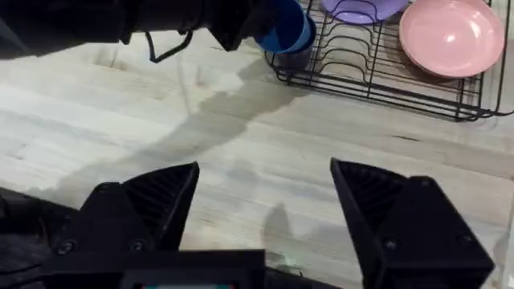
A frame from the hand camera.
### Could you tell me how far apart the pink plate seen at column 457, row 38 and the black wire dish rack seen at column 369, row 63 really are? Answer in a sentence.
Measured point to point, the pink plate seen at column 457, row 38 and the black wire dish rack seen at column 369, row 63 are 159mm apart.

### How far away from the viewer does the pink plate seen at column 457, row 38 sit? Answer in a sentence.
The camera is separated from the pink plate seen at column 457, row 38 by 545mm.

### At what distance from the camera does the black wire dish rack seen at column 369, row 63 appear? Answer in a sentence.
The black wire dish rack seen at column 369, row 63 has a depth from the camera of 574mm.

